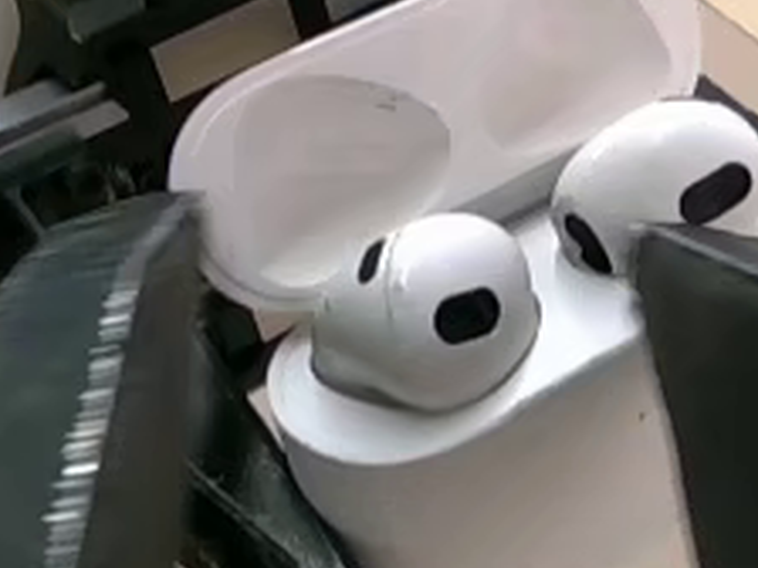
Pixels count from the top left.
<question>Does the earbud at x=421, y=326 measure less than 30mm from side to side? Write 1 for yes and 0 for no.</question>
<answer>1</answer>
